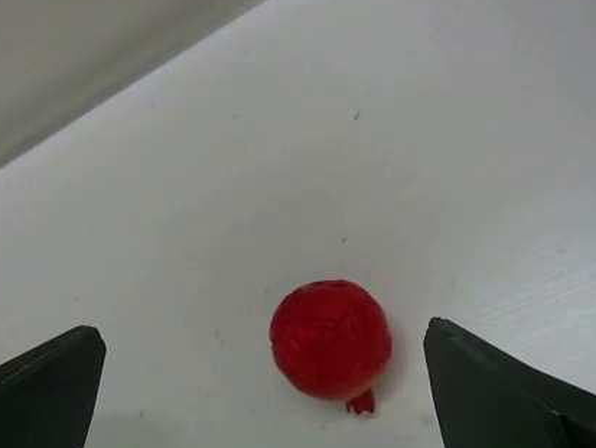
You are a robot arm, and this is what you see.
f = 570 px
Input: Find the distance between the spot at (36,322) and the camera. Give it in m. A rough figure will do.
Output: approx. 0.44 m
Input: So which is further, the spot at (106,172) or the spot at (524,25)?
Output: the spot at (106,172)
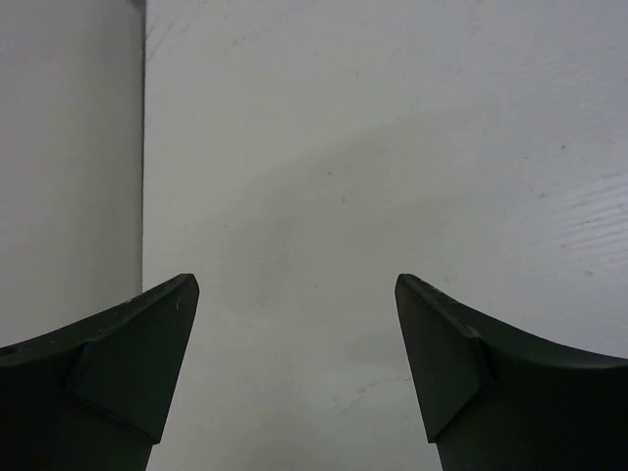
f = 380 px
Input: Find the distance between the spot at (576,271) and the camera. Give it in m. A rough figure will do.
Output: approx. 0.19 m
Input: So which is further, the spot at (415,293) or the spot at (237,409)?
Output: the spot at (237,409)
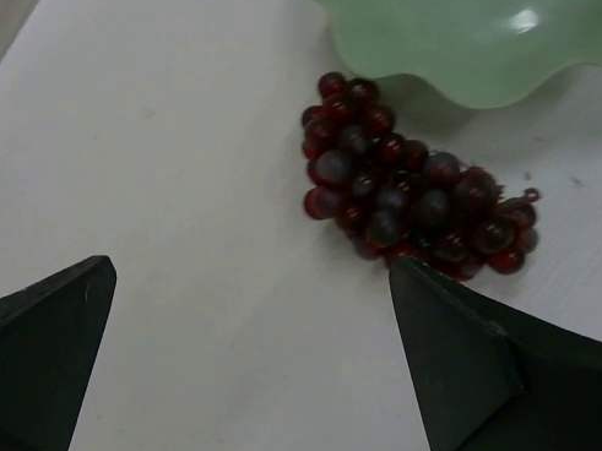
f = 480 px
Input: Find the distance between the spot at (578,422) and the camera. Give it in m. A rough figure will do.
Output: approx. 0.07 m
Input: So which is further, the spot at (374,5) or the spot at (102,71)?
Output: the spot at (102,71)
